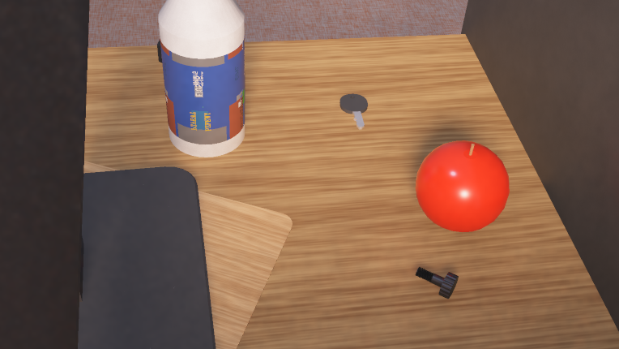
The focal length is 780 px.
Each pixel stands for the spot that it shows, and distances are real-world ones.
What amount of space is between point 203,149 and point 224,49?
4.10 inches

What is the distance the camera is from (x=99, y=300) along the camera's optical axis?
56.4 centimetres

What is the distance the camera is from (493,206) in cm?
60.8

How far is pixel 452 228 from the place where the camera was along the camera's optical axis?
0.622 metres

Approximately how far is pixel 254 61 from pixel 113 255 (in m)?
0.291

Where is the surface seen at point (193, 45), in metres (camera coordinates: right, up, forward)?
(-0.091, 0.101, 0.616)

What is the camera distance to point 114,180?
654 millimetres

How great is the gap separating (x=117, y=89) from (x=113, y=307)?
0.270m

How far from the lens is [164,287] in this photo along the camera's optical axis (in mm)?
576

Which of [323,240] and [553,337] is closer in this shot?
[553,337]

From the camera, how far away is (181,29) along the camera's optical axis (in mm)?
613

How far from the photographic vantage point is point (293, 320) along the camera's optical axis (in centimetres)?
57.3

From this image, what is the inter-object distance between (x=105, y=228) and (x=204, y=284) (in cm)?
9.7

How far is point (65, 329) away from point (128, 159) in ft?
0.965

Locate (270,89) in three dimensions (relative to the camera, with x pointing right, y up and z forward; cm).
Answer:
(-3.9, 8.4, 77.3)

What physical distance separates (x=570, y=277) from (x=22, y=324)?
444 millimetres

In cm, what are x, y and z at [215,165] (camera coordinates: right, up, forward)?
(-8.2, 0.7, 68.9)

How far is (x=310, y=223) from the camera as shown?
64.5 cm

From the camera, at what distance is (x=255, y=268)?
23.87 inches
